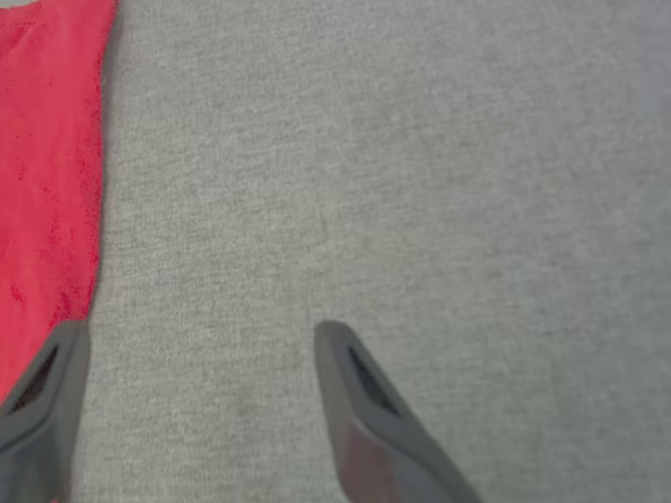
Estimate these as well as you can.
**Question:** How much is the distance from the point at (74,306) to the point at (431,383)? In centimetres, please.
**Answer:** 11.5cm

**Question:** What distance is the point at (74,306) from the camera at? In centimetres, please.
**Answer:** 17.7cm

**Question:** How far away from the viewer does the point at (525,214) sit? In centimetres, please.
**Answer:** 18.9cm

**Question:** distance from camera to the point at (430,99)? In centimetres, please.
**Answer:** 21.6cm

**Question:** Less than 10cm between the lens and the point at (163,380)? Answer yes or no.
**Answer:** no

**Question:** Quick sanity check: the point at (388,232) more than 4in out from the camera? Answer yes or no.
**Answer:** yes

